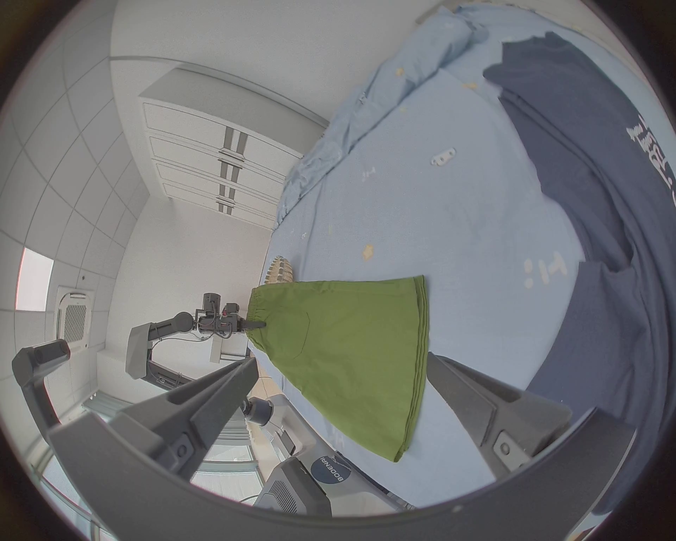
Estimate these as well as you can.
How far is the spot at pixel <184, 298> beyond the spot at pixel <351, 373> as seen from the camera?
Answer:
About 238.6 centimeters.
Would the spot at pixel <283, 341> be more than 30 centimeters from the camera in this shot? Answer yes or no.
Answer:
Yes.
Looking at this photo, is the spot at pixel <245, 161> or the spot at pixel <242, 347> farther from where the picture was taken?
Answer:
The spot at pixel <242, 347>.
